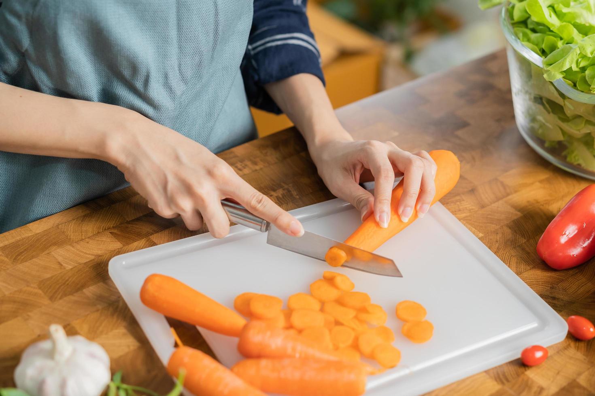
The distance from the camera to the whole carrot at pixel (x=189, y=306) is 765 mm.
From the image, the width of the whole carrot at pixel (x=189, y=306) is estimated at 29 mm.
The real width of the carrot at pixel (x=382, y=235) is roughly 37 mm.
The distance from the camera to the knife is 836 mm.
